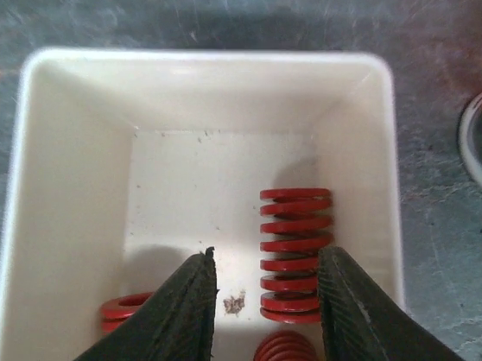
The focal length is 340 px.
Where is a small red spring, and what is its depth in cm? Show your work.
Location: (284, 345)
Edge pixels: (259, 345), (312, 345)
Apparent size = 312 - 259 = 53 px
Real size ~ 2.3 cm
Depth = focal length * real size / apparent size = 340 * 2.3 / 53 = 14.8 cm
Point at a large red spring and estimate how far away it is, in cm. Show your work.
Location: (291, 302)
Edge pixels: (296, 188), (296, 322)
Apparent size = 322 - 188 = 134 px
Real size ~ 5.2 cm
Depth = focal length * real size / apparent size = 340 * 5.2 / 134 = 13.2 cm
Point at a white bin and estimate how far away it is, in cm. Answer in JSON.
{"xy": [148, 153], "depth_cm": 16.1}
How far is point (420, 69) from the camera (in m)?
0.177
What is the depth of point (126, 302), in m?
0.131
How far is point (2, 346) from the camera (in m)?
0.086
